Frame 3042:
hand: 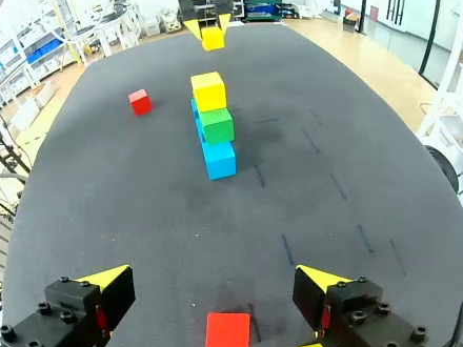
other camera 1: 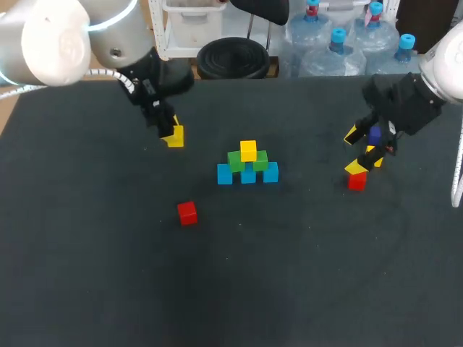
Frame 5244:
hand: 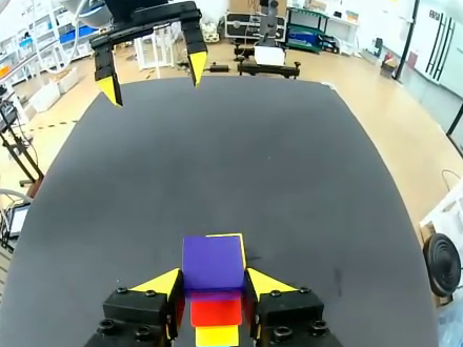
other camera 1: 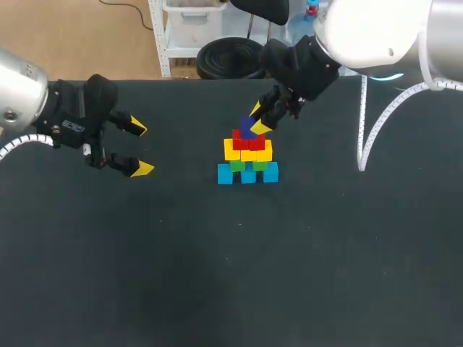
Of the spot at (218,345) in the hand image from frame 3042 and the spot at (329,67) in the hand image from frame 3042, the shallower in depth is the spot at (218,345) in the hand image from frame 3042.
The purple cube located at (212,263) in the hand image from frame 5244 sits 10.1 cm from the camera.
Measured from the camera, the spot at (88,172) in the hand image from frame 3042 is 26.9 cm away.
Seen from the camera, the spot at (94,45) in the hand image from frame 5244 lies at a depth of 19.2 cm.
